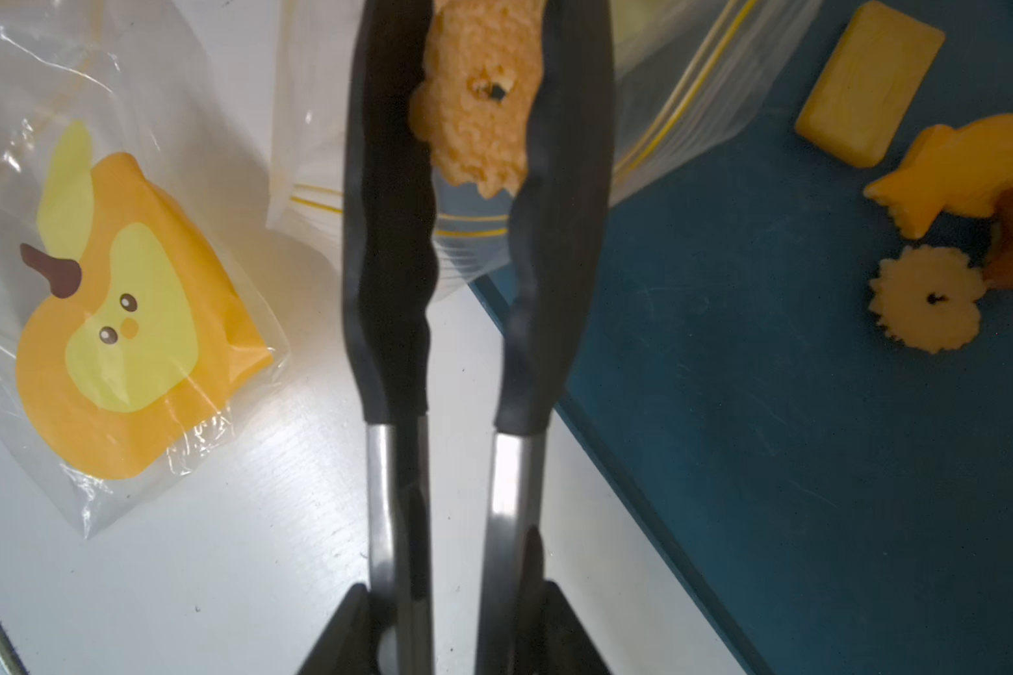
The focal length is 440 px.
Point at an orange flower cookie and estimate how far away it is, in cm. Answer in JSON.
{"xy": [927, 286], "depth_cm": 18.4}
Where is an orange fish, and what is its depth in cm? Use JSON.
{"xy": [962, 167], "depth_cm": 17.7}
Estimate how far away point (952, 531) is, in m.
0.194
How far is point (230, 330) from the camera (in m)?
0.171
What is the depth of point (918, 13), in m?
0.190
